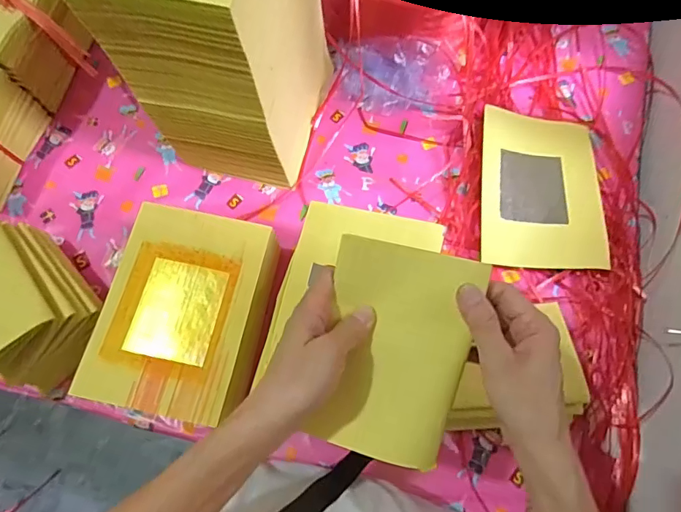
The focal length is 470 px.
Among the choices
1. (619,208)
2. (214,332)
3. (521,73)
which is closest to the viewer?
(214,332)

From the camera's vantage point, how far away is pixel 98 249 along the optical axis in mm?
639

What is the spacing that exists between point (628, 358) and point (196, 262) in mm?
520

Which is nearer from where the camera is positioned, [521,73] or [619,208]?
[619,208]

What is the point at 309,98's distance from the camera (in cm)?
66.5

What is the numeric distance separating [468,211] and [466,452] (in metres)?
0.304

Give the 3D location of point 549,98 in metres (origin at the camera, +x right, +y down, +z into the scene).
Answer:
(0.315, -0.237, 0.707)

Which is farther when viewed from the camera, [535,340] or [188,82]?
[188,82]

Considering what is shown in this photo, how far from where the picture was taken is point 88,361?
504 millimetres

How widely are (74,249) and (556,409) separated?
612 millimetres

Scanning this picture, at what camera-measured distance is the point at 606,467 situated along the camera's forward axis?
53.2 centimetres

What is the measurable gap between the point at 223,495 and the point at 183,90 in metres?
0.409

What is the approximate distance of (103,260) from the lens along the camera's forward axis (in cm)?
63.6

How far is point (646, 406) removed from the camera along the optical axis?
1.764ft

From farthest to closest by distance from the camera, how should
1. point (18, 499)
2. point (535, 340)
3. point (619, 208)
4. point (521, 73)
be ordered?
1. point (18, 499)
2. point (521, 73)
3. point (619, 208)
4. point (535, 340)

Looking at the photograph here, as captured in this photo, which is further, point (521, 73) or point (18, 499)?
point (18, 499)

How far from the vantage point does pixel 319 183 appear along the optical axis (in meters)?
0.672

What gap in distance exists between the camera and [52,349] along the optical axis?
0.531 meters

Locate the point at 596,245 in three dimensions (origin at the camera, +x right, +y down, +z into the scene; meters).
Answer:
(0.325, -0.013, 0.596)

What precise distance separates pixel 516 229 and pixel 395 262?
32.3 cm

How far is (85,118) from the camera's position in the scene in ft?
2.281

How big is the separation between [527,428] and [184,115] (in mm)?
488

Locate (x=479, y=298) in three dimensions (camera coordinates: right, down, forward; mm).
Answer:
(96, 29, 323)
